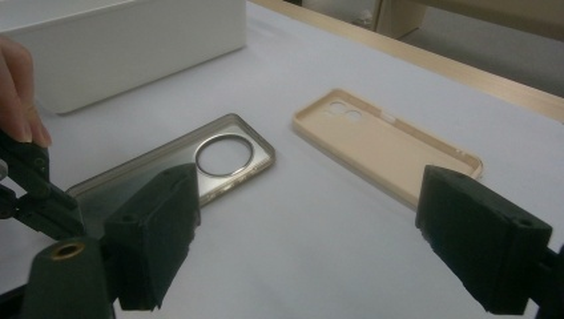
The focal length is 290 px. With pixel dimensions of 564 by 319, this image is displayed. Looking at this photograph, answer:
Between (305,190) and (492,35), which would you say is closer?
(305,190)

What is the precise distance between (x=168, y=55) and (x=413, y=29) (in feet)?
7.123

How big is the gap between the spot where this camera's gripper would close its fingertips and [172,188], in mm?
52

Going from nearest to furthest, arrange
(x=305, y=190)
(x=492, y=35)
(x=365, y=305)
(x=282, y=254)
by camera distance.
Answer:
(x=365, y=305) < (x=282, y=254) < (x=305, y=190) < (x=492, y=35)

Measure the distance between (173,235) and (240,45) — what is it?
1.253 ft

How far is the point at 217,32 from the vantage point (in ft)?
1.225

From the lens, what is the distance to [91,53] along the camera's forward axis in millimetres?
293

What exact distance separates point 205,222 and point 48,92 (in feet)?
0.726

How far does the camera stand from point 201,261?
201mm

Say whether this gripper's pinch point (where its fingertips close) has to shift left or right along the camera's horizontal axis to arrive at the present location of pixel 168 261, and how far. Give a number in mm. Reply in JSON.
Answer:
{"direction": "left", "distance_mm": 37}

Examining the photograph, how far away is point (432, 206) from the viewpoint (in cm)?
8.9

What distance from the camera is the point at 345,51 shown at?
413 mm

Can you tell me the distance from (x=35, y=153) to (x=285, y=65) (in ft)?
0.944

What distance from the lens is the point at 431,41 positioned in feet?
6.391

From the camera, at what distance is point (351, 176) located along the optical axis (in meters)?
0.252

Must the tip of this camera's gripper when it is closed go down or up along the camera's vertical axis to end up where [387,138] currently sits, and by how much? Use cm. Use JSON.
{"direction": "up", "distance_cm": 2.7}

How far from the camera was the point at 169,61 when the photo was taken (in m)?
0.352

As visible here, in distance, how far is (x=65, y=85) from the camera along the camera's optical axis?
295 millimetres

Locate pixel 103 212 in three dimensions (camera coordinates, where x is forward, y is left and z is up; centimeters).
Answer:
(22.9, 14.2, -4.2)

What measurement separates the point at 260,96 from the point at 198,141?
95mm

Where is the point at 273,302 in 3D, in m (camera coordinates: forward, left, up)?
(0.182, 0.005, -0.090)

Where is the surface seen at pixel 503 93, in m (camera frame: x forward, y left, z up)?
(0.372, -0.288, 0.086)

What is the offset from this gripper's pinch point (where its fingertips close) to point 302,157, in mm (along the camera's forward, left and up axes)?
(156, -11, 8)

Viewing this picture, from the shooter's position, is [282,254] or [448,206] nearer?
[448,206]

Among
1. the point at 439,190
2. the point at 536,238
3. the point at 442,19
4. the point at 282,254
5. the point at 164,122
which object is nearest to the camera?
the point at 536,238

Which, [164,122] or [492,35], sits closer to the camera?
[164,122]

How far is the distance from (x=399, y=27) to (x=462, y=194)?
216.8 centimetres
